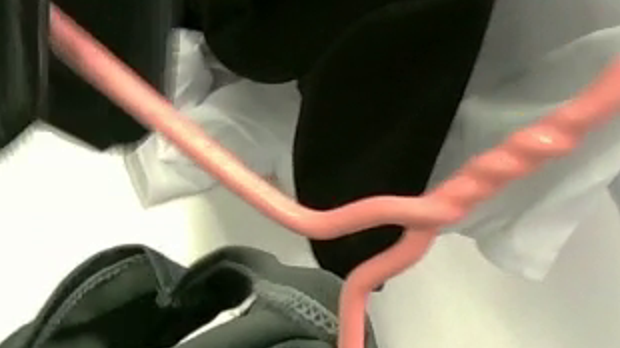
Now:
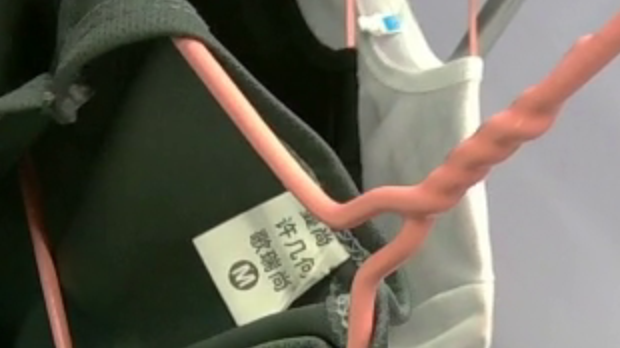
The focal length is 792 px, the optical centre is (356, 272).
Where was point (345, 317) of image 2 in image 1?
moved
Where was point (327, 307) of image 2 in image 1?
moved
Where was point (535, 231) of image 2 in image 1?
out of view
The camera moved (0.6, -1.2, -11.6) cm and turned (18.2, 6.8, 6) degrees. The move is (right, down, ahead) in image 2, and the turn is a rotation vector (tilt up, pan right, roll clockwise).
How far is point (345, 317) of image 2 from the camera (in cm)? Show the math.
Same point in image 1: it moved, so can't triangulate
Depth ≈ 12.7 cm
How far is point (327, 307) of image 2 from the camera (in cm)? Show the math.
Same point in image 1: it moved, so can't triangulate
Depth ≈ 13.4 cm
